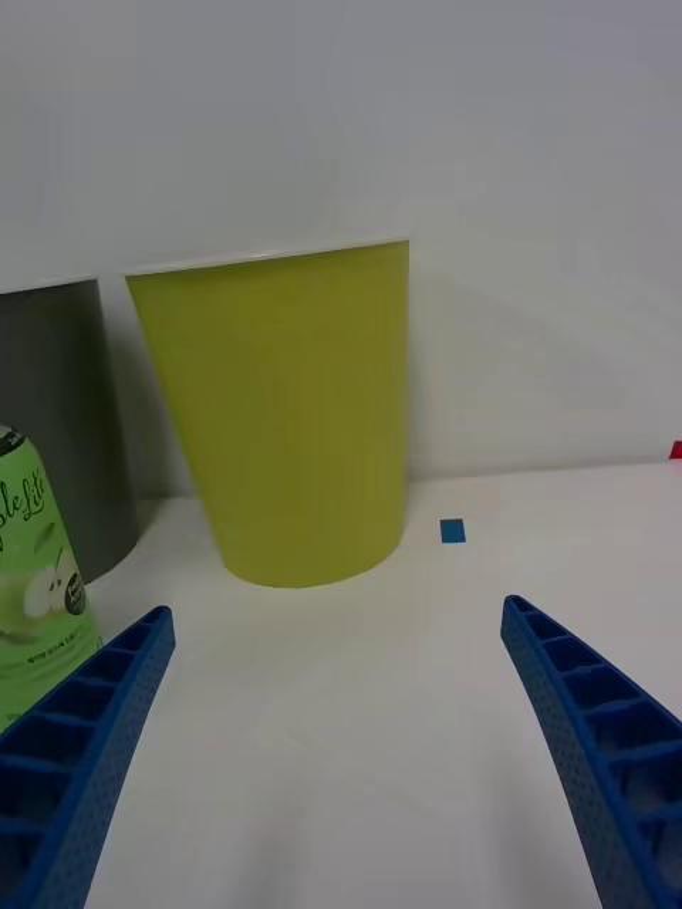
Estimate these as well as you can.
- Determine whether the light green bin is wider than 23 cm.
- no
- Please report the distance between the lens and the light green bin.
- 35.1 cm
